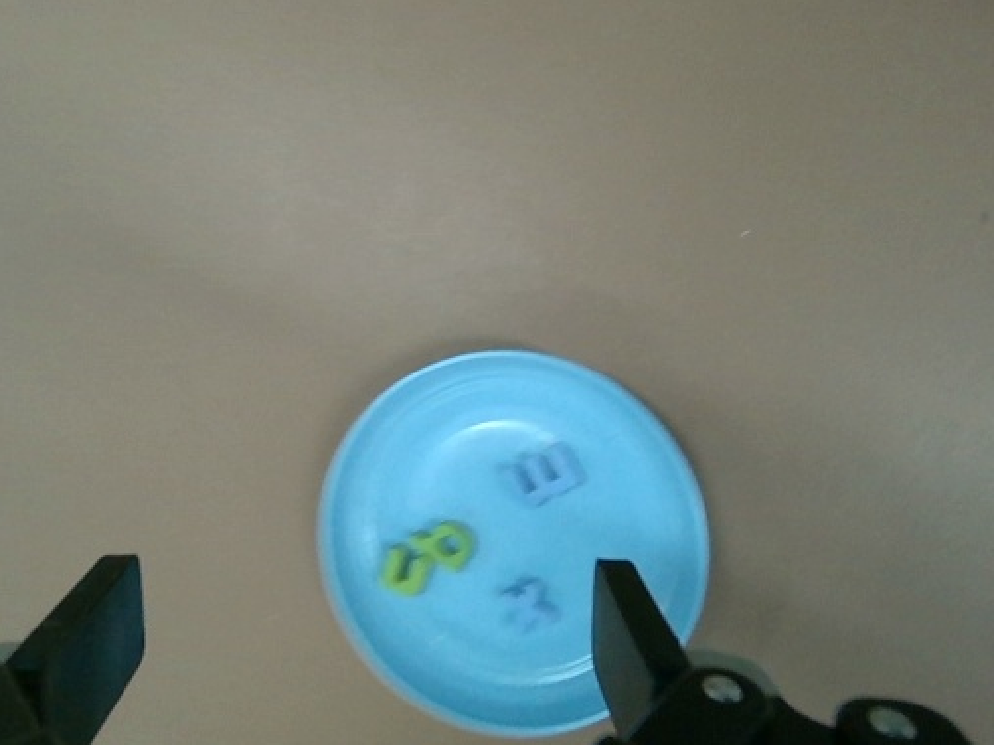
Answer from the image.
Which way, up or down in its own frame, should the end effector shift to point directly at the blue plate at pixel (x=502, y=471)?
Down.
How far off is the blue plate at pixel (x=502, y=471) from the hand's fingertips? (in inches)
10.2 inches.
